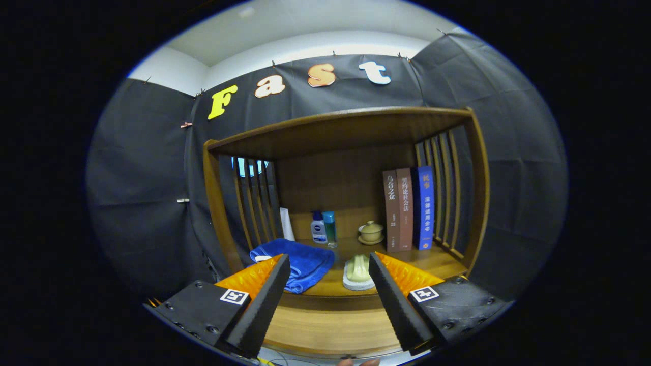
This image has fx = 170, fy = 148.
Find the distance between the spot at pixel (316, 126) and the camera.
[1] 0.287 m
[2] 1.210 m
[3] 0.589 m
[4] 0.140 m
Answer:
1
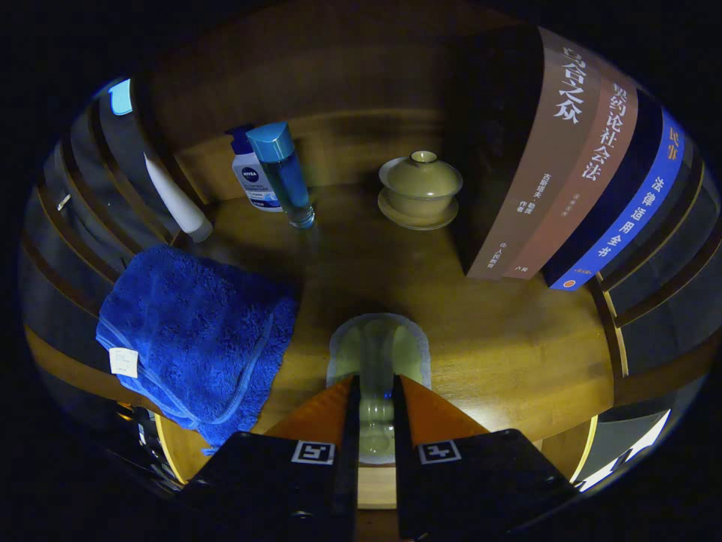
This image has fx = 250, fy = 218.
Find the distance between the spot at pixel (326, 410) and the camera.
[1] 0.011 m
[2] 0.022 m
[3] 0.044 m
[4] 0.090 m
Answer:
4
